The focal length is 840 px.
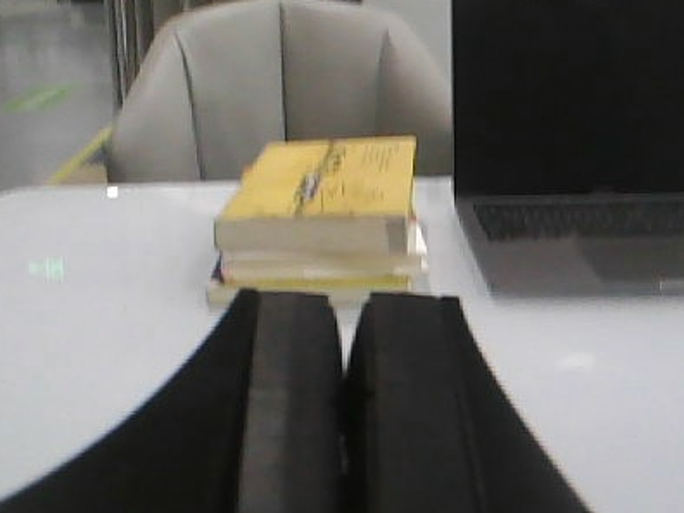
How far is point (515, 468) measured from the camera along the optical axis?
0.084 metres

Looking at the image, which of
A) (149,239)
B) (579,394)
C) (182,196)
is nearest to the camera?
(579,394)

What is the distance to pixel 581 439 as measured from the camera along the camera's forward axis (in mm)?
479

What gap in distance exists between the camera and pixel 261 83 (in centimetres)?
116.3

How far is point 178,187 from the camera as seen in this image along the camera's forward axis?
0.906m

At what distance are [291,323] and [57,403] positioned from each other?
0.452m

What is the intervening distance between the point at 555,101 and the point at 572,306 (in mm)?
265

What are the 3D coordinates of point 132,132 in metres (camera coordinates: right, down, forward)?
(-0.263, -0.155, 1.053)

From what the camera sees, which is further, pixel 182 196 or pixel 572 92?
pixel 182 196

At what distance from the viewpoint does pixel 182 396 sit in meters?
0.093

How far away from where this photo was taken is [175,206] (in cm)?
85.5

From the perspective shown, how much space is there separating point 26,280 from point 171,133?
0.441 metres

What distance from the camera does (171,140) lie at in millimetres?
1093

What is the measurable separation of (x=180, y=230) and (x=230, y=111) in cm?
39.9

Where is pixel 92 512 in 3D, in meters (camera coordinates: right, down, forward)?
(-0.021, 0.021, 0.073)

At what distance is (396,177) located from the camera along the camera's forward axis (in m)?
0.699

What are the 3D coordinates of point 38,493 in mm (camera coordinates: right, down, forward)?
(-26, 20, 76)

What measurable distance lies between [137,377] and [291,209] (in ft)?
0.559

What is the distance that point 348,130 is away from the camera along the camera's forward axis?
1179 millimetres

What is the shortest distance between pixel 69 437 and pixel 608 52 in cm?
59.6

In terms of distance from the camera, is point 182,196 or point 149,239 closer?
point 149,239

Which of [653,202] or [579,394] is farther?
[653,202]

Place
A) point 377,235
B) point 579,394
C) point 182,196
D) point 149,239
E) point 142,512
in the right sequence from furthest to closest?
point 182,196 > point 149,239 > point 377,235 > point 579,394 > point 142,512
